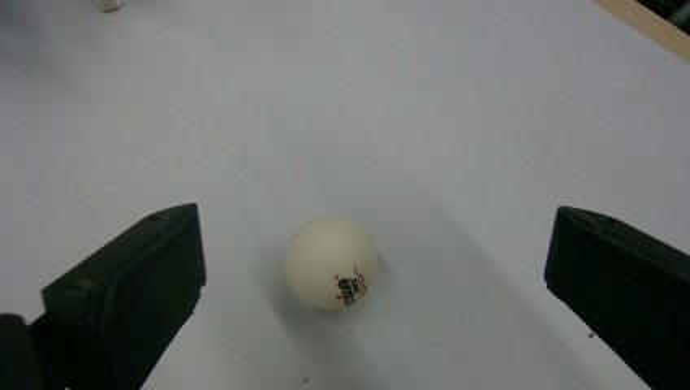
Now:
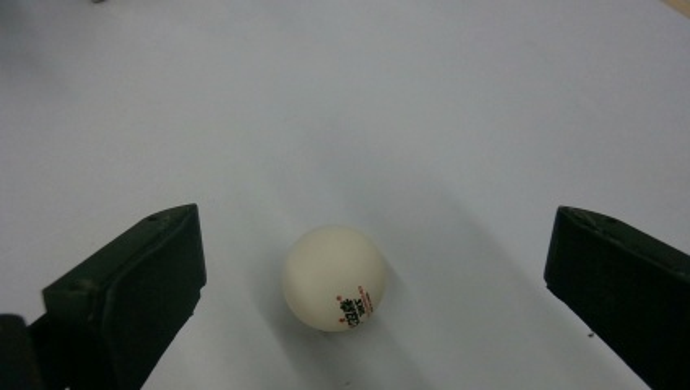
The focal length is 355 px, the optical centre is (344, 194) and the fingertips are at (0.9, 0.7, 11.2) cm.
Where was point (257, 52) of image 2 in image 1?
[257, 60]
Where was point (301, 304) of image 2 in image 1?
[302, 285]
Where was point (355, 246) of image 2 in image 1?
[350, 233]
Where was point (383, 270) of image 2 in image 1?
[375, 255]
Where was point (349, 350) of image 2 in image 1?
[345, 326]
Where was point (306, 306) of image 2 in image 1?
[306, 286]
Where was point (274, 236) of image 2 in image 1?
[274, 228]
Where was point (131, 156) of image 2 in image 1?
[137, 156]
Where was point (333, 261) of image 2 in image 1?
[331, 246]
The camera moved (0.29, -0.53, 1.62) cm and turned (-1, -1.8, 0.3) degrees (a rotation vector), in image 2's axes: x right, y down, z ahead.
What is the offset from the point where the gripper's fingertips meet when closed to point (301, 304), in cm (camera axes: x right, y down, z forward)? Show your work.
Same point in image 1: (302, 285)
Lens distortion: small
Corrected for the turn = (302, 285) rotated by (1, 1.8, -0.3) degrees = (314, 278)
Shift in y = 278 − 304 = -26 px
Pixels from centre = 278 − 194 = 84 px
Depth = (focal length × move down − pixels from centre × move ahead) / shift = (355 × (-0.53) − 84 × 1.62) / (-26) = (-188.15 − 136.08) / (-26) = -324.23 / (-26) = 12.5 cm
Right of the camera = (x − centre x) × depth / focal length = (301 − 344) × 12.5 / 355 = -1.5 cm
Down from the camera = (y − centre y) × depth / focal length = (304 − 194) × 12.5 / 355 = 3.9 cm
From the fingertips = (right, down, depth) − fingertips = (-1.5, 3.9, 12.5) − (0.9, 0.7, 11.2) = (-2.4, 3.2, 1.3) cm
Between the fingers? no
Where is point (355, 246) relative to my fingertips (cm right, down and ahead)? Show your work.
Same point in image 1: (350, 233)
Lens distortion: small
Corrected for the turn = (350, 233) rotated by (1, 1.8, -0.3) degrees = (361, 227)
Shift in y = 227 − 246 = -19 px
Pixels from centre = 227 − 194 = 33 px
Depth = (focal length × move down − pixels from centre × move ahead) / shift = (355 × (-0.53) − 33 × 1.62) / (-19) = (-188.15 − 53.46) / (-19) = -241.61 / (-19) = 12.7 cm
Right of the camera = (x − centre x) × depth / focal length = (355 − 344) × 12.7 / 355 = 0.4 cm
Down from the camera = (y − centre y) × depth / focal length = (246 − 194) × 12.7 / 355 = 1.9 cm
From the fingertips = (right, down, depth) − fingertips = (0.4, 1.9, 12.7) − (0.9, 0.7, 11.2) = (-0.5, 1.2, 1.5) cm
Between the fingers? maybe
